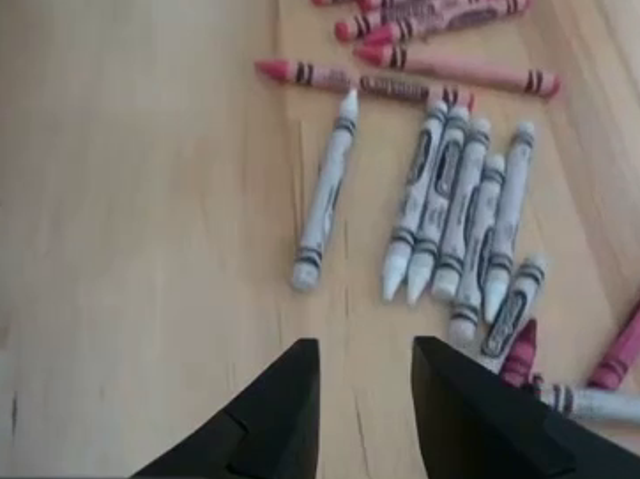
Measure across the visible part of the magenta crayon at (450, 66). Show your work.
Real size ≈ 9.1 cm
Edge pixels: (356, 49), (560, 87)
Size in the image = √((560 − 356)² + (87 − 49)²) = 208 px
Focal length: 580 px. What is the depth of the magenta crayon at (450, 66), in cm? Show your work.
Depth = focal length × real size ÷ size in the image = 580 × 9.1 ÷ 208 = 25.4 cm
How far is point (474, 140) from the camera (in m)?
0.227
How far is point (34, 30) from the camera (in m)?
0.235
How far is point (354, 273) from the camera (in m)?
0.199
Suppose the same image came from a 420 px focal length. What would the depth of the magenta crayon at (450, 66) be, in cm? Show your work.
Depth = focal length × real size ÷ size in the image = 420 × 9.1 ÷ 208 = 18.4 cm
